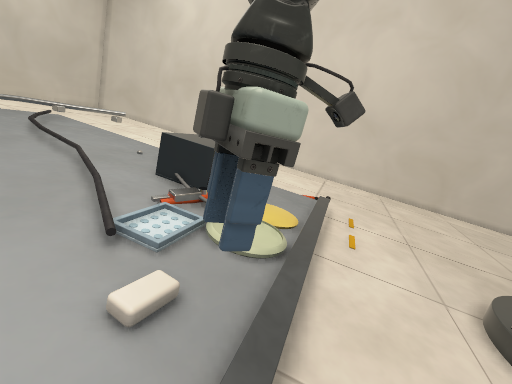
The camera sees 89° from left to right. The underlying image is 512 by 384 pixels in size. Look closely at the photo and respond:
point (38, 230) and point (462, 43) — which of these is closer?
point (38, 230)

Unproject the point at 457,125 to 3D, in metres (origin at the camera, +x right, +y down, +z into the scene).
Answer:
(1.355, -0.447, 1.743)

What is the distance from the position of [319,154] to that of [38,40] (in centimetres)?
242.3

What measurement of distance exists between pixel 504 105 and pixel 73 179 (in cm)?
234.2

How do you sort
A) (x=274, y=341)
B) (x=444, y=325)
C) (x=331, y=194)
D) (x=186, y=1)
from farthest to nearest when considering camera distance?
(x=186, y=1)
(x=331, y=194)
(x=444, y=325)
(x=274, y=341)

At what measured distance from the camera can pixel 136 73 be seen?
249.9cm

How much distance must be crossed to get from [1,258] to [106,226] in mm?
142

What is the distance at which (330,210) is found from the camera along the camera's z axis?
1.20 meters

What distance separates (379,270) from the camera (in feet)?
2.37

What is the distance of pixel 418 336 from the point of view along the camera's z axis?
0.49 meters

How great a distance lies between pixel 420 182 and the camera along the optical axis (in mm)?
1872

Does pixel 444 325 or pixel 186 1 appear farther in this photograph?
pixel 186 1

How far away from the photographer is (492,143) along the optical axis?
66.85 inches

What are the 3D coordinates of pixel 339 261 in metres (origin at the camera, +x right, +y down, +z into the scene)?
(0.229, 0.191, 0.712)

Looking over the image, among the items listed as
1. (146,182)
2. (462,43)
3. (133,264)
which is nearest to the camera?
(133,264)

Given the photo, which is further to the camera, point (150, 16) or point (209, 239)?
point (150, 16)

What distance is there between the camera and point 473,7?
1613 mm

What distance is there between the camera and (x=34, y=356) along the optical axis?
0.27m

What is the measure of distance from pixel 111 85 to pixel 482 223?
11.138 feet

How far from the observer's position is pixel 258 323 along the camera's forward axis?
358 millimetres

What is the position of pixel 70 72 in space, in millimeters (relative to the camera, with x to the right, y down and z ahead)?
(-1694, -1091, 2367)

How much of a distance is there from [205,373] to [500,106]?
224.0cm

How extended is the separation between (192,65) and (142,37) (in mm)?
598
